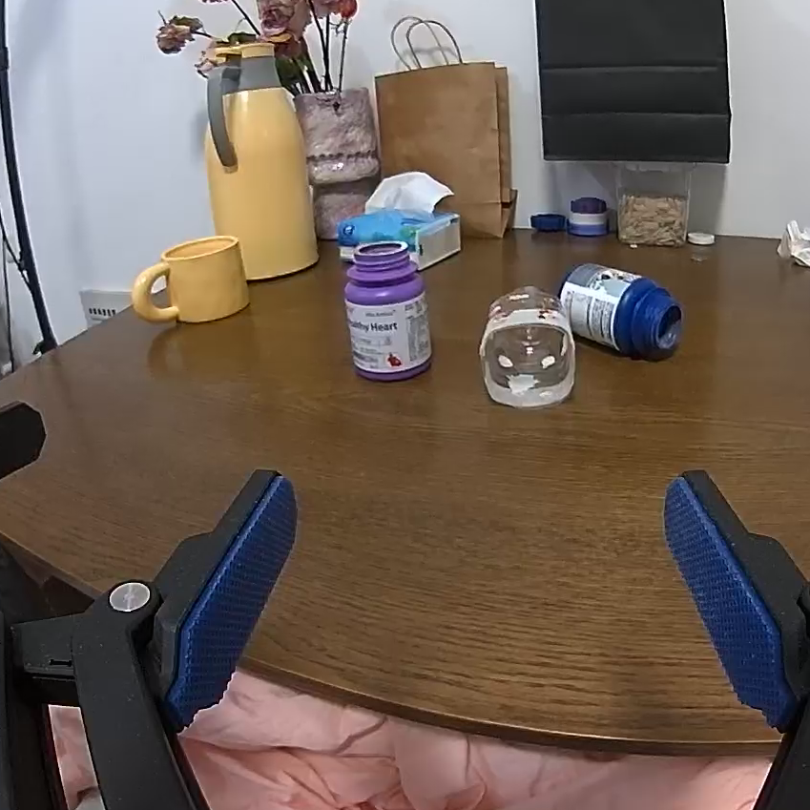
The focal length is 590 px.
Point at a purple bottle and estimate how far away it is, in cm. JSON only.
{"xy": [385, 288], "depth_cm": 42.3}
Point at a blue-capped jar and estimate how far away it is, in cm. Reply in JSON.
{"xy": [619, 310], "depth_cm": 44.2}
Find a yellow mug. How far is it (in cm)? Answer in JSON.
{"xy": [205, 271], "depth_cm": 57.7}
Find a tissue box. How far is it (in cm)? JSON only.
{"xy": [433, 241], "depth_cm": 73.3}
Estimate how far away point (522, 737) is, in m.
0.181
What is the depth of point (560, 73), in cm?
71.8
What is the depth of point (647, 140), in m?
0.704
